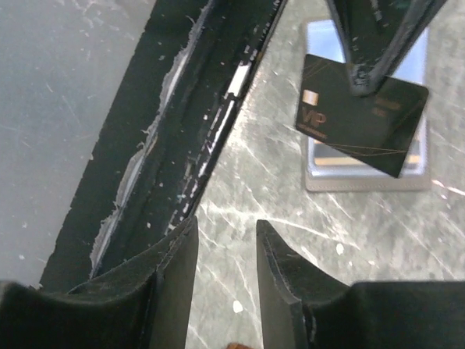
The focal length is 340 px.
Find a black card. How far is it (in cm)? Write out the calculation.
Position in the image: (366, 125)
Edge pixels: (300, 100), (414, 133)
Size in the image = sqrt((414 - 300)**2 + (133 - 100)**2) = 119 px
Actual size ~ 7.7 cm
Depth = focal length * actual size / size in the image = 340 * 7.7 / 119 = 22.0 cm
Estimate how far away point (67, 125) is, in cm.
35.1
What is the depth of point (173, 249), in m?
0.105
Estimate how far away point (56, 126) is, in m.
0.354
